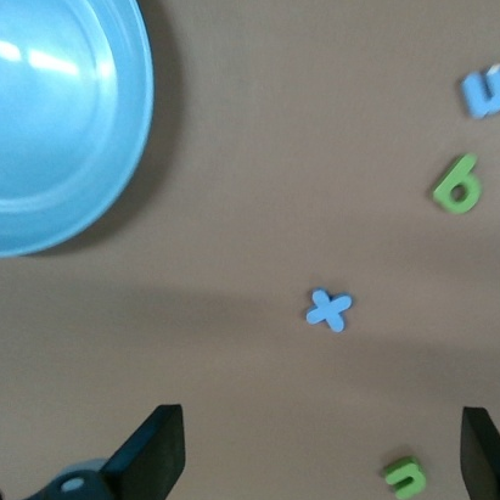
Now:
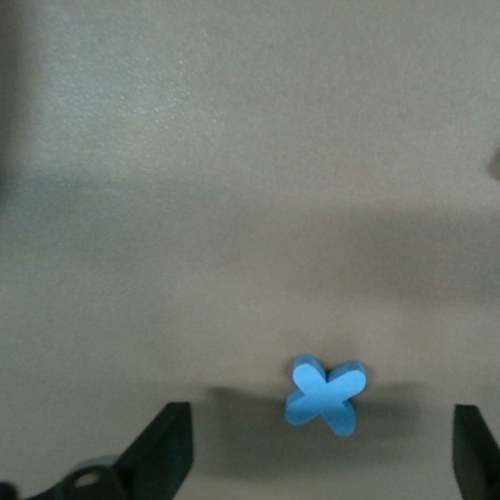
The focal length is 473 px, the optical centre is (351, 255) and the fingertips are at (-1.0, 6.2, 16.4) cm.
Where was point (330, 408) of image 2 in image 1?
[331, 316]
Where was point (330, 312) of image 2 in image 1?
[335, 264]
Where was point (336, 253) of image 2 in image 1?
[340, 233]
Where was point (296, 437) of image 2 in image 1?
[310, 329]
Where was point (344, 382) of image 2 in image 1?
[339, 302]
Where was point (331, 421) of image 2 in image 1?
[330, 322]
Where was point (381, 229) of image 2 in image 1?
[365, 222]
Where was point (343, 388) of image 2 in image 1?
[338, 305]
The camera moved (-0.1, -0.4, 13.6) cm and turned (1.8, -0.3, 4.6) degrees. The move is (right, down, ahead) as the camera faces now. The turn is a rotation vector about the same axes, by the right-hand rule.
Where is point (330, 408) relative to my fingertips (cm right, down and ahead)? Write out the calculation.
Same point in image 1: (331, 316)
Lens distortion: small
Corrected for the turn = (331, 316) rotated by (-1.8, 0.3, -4.6) degrees = (339, 332)
Disparity in y = 332 - 408 = -76 px
Pixels from centre = 332 - 255 = 77 px
Depth = (focal length * move down - pixels from centre * move ahead) / disparity = (473 * (-0.4) - 77 * 13.6) / (-76) = (-189.2 - 1047.2) / (-76) = -1236.4 / (-76) = 16.3 cm
Right of the camera = (x - centre x) * depth / focal length = (330 - 351) * 16.3 / 473 = -0.7 cm
Down from the camera = (y - centre y) * depth / focal length = (408 - 255) * 16.3 / 473 = 5.3 cm
Offset = (right, down, depth) - fingertips = (-0.7, 5.3, 16.3) - (-1.0, 6.2, 16.4) = (0.3, -0.9, -0.1) cm
If I closed now, would that point be between the fingertips? yes
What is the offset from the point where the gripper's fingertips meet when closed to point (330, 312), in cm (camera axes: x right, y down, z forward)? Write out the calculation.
Same point in image 1: (335, 264)
Lens distortion: small
Corrected for the turn = (335, 264) rotated by (-1.8, 0.3, -4.6) degrees = (339, 280)
Disparity in y = 280 - 312 = -32 px
Pixels from centre = 280 - 255 = 25 px
Depth = (focal length * move down - pixels from centre * move ahead) / disparity = (473 * (-0.4) - 25 * 13.6) / (-32) = (-189.2 - 340) / (-32) = -529.2 / (-32) = 16.5 cm
Right of the camera = (x - centre x) * depth / focal length = (330 - 351) * 16.5 / 473 = -0.7 cm
Down from the camera = (y - centre y) * depth / focal length = (312 - 255) * 16.5 / 473 = 2.0 cm
Offset = (right, down, depth) - fingertips = (-0.7, 2.0, 16.5) - (-1.0, 6.2, 16.4) = (0.3, -4.2, 0.1) cm
If I closed now, would that point be between the fingertips? no
